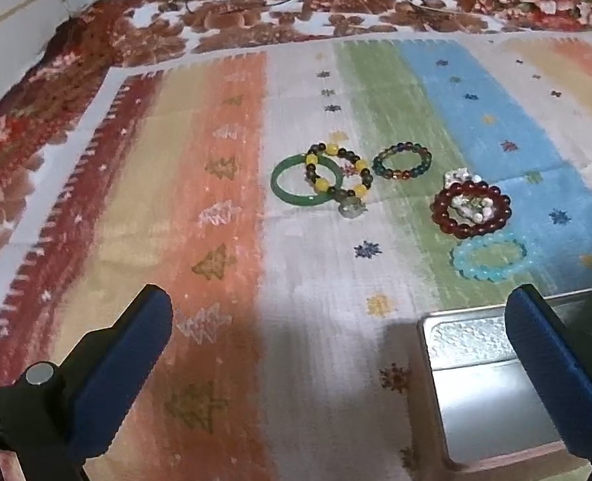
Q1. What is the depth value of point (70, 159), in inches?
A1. approx. 20 inches

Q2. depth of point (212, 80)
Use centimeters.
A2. approx. 61 centimeters

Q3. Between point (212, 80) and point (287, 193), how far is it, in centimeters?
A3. approx. 32 centimeters

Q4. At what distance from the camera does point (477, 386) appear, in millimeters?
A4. approx. 244 millimeters

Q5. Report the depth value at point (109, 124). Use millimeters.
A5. approx. 563 millimeters

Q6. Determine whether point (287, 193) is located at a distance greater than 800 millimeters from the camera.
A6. no

